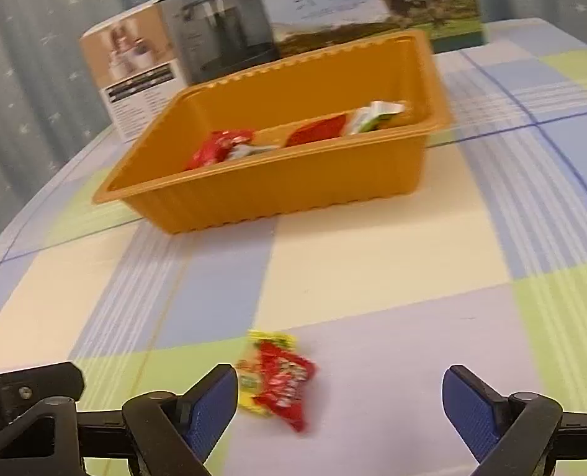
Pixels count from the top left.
Give me the range from the camera to the red candy near (286, 386).
Options: 3.1 inches | 5.0 inches | 7.9 inches
7.9 inches
Give me the range from the camera to the spot at (165, 199).
Options: 13.6 inches | 38.5 inches | 19.3 inches | 27.2 inches
13.6 inches
Give me the range from the camera to the spot at (258, 119).
Options: 19.1 inches | 4.8 inches | 9.5 inches
19.1 inches
Give me the range from the camera to the spot at (69, 157).
Options: 39.0 inches | 71.5 inches
39.0 inches
